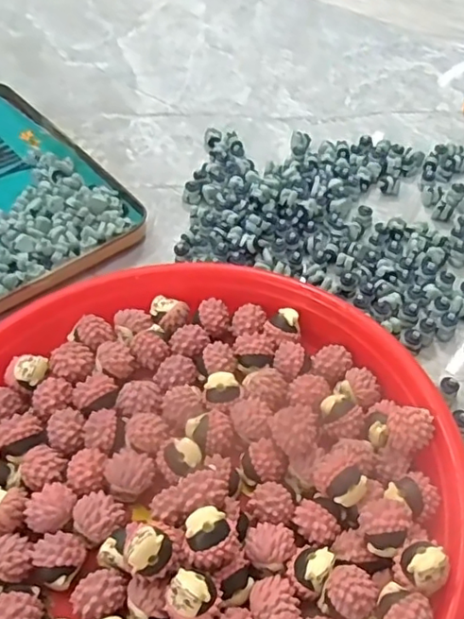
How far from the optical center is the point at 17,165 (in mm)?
415

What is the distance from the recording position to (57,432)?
0.823 ft

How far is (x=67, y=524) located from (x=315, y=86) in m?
0.39

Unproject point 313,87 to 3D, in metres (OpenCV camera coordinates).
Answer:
(0.069, -0.180, 0.474)

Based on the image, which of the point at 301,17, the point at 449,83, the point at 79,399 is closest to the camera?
the point at 79,399

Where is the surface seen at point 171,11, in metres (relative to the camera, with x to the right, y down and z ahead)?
(-0.054, -0.282, 0.575)

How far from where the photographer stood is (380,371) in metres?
0.26

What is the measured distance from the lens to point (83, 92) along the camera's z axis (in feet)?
1.57

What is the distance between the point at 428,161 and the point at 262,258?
0.15m

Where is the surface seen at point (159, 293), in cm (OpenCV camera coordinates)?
(-3.6, -0.7, 30.2)

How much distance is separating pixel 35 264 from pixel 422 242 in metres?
0.22

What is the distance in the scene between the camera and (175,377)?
26.8 cm

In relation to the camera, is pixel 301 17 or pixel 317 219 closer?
pixel 317 219

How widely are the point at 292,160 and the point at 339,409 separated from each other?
204 mm

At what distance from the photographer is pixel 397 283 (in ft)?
1.03

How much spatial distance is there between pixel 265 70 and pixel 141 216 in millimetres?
211

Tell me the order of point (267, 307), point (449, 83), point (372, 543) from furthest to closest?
1. point (449, 83)
2. point (267, 307)
3. point (372, 543)

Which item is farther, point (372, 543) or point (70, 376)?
point (70, 376)

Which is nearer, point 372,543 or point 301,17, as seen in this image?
point 372,543

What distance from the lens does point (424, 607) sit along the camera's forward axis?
17.7cm

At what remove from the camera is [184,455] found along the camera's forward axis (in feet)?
0.78

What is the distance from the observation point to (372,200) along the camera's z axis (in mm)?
375

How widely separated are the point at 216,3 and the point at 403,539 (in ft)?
1.81
